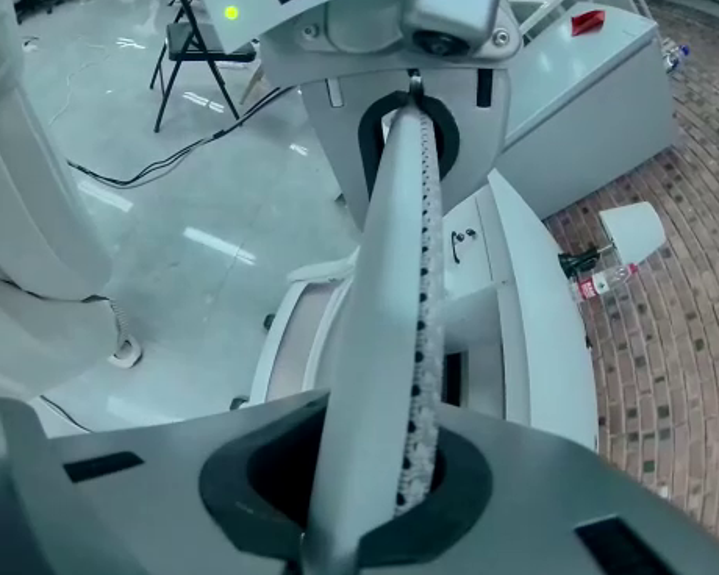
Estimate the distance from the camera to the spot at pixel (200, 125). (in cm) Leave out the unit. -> 90.0
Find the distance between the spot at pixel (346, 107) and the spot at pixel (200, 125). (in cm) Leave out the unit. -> 135.0
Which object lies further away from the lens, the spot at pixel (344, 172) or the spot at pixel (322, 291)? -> spot at pixel (322, 291)
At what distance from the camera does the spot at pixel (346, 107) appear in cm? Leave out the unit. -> 10.0
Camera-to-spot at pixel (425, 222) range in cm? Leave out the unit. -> 8.0
